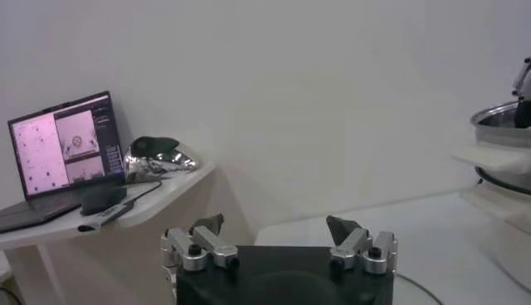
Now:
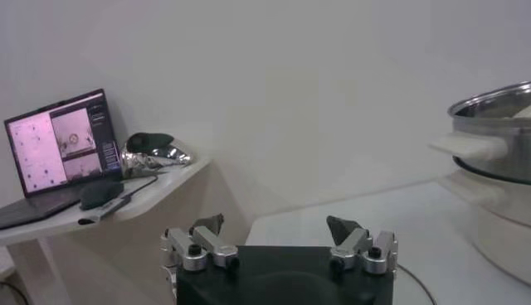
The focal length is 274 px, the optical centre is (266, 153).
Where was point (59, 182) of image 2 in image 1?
[60, 185]
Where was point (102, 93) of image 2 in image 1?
[107, 95]
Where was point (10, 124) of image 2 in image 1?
[13, 125]
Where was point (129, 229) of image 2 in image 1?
[130, 235]
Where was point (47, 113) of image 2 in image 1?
[52, 115]
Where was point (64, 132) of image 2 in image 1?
[67, 134]
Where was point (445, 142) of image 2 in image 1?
[469, 153]
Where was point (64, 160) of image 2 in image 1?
[66, 162]
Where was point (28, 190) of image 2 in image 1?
[29, 192]
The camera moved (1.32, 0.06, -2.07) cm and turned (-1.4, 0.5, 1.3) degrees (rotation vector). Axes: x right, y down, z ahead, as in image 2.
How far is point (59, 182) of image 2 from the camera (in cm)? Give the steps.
Match in image 1: (60, 185)
Lens distortion: small
Without the rotation = (60, 185) rotated by (1.4, -0.5, -1.3) degrees = (58, 183)
Disparity in x = 58 - 59 = -1 px, too small to triangulate
Depth ≈ 80.5 cm
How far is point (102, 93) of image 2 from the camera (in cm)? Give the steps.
Match in image 1: (107, 95)
Lens distortion: small
Without the rotation = (107, 95) rotated by (1.4, -0.5, -1.3) degrees = (102, 91)
Disparity in y = 91 - 93 = -2 px, too small to triangulate
Depth ≈ 75.1 cm
